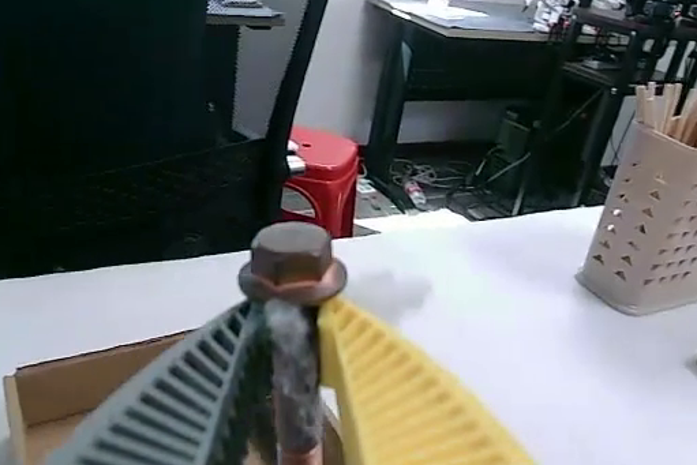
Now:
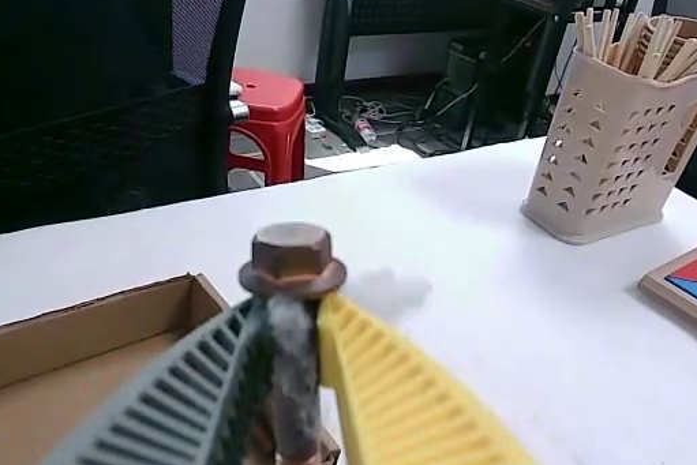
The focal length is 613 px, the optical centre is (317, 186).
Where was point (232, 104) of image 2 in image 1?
[289, 159]
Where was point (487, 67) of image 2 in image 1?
[541, 136]
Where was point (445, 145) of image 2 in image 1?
[496, 211]
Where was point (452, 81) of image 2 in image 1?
[504, 148]
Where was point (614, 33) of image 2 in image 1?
[675, 107]
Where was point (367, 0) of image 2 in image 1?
[423, 68]
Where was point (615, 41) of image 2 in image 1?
[677, 115]
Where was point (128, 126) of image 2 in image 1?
[192, 175]
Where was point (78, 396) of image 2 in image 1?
hidden
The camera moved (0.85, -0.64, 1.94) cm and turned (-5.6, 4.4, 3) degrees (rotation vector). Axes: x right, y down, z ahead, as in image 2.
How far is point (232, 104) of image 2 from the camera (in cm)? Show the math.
Match in image 1: (289, 159)
Lens distortion: small
Corrected for the turn = (289, 159) rotated by (5.6, -4.4, -3) degrees = (238, 101)
Shift in x = 238 − 232 = 6 px, too small to triangulate
Depth by eye ≈ 94.7 cm
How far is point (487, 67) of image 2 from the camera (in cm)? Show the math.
Match in image 1: (541, 136)
Lens distortion: small
Corrected for the turn = (541, 136) rotated by (5.6, -4.4, -3) degrees = (487, 67)
Shift in x = 487 − 487 = 0 px, too small to triangulate
Depth by eye ≈ 203.0 cm
